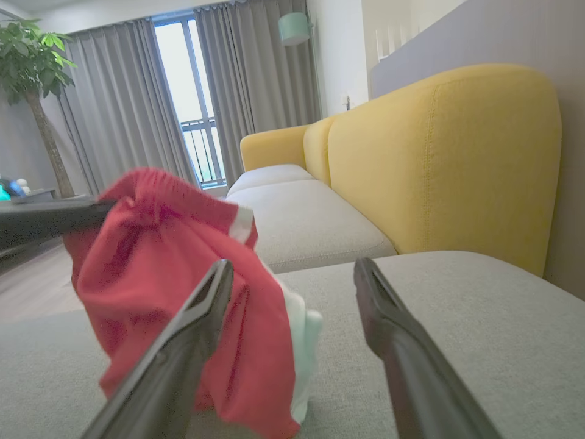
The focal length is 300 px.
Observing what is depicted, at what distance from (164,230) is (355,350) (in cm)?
21.9

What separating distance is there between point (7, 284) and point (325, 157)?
7.109 feet

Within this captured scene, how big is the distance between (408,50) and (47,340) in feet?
4.88

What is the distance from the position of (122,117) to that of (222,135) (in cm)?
118.4

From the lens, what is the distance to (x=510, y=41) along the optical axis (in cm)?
73.2

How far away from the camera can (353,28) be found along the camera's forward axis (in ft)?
6.29

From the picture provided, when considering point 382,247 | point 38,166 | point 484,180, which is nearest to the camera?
point 484,180

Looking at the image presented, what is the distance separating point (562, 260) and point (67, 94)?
4545 millimetres

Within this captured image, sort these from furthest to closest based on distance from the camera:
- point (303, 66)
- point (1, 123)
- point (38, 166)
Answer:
point (303, 66)
point (38, 166)
point (1, 123)

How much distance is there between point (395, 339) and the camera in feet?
0.23

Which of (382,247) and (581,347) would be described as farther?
(382,247)

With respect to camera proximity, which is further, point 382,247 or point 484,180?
point 382,247

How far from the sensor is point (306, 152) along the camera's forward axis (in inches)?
103.13

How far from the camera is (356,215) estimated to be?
0.91m

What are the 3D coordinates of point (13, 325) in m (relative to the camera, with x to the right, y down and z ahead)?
(-0.468, 0.176, 0.470)

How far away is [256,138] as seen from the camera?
2905 mm

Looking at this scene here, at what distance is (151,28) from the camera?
3.44 metres

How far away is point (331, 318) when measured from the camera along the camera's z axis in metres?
0.35

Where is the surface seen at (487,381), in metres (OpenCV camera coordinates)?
(0.166, 0.138, 0.242)

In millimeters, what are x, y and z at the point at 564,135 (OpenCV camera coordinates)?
(561, -175, 618)

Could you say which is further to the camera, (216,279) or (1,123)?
(1,123)

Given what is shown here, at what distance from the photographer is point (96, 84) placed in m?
3.49
